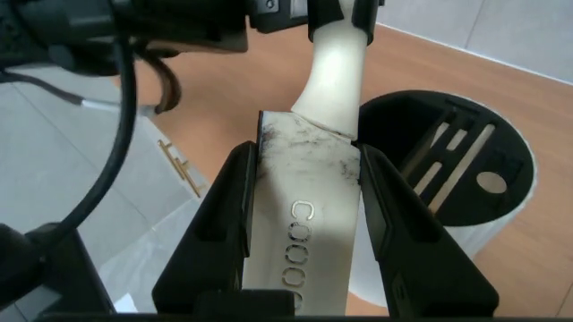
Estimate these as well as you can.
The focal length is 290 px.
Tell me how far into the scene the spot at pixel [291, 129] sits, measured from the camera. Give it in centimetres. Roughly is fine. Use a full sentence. The estimated depth of the spot at pixel [291, 129] from the camera is 14 centimetres.
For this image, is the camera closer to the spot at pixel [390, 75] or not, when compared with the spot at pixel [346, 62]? No
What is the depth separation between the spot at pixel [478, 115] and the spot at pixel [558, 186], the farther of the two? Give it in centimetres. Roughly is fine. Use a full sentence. Depth-wise, the spot at pixel [558, 186] exceeds the spot at pixel [478, 115] by 16 centimetres.
